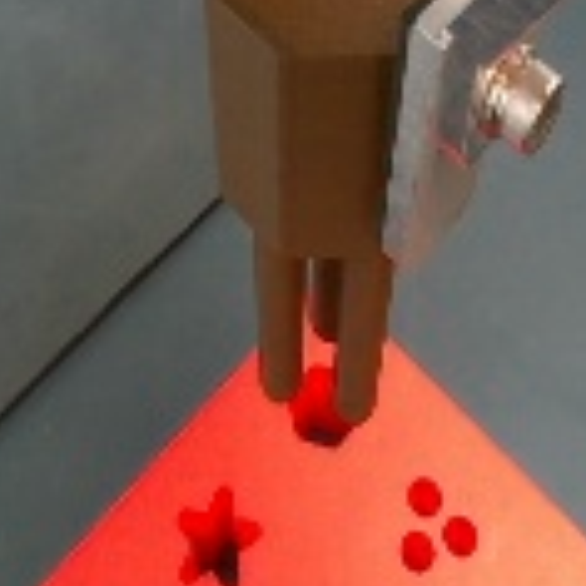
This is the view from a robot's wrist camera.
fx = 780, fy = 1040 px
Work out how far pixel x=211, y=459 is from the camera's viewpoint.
Approx. 14.2 in.
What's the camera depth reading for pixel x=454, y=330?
Approx. 17.7 in.
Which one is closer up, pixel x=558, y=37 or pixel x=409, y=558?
Pixel x=409, y=558.
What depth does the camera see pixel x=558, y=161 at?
Approx. 20.0 in.
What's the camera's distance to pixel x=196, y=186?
Approx. 18.7 in.
